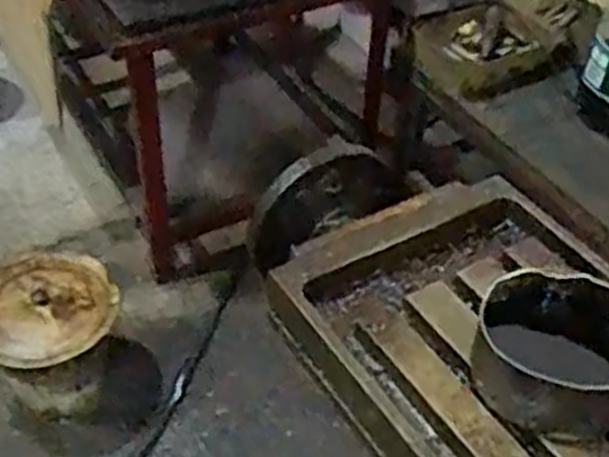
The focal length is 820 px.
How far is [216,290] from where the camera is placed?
1794mm

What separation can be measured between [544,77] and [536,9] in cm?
16.4

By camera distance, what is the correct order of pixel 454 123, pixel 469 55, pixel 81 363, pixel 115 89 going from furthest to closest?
pixel 115 89, pixel 454 123, pixel 469 55, pixel 81 363

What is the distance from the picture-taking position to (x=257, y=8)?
1.515m

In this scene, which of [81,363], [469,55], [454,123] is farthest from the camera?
[454,123]

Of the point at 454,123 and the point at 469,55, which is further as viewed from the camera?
the point at 454,123

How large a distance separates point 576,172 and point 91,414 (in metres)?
1.012

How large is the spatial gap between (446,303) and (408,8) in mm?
1766

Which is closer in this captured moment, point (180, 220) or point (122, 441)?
point (122, 441)

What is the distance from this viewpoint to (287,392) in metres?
1.587

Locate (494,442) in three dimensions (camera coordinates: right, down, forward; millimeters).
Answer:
(122, 138, 534)

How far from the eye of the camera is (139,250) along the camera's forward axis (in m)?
1.942

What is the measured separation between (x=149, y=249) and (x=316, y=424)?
2.088ft

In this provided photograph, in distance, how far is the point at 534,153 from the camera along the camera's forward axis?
157.5 cm

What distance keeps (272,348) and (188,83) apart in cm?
108.3

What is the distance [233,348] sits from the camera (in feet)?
5.611

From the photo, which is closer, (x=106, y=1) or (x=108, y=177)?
(x=106, y=1)

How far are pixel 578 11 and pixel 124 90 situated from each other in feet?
4.177

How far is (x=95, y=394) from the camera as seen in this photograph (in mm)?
1531

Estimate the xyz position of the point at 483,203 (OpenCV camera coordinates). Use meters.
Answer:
(0.158, -0.022, 0.731)

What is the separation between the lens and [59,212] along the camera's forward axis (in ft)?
6.617

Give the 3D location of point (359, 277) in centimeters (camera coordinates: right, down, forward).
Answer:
(4.5, 4.0, 67.2)

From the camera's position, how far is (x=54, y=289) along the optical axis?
1448mm
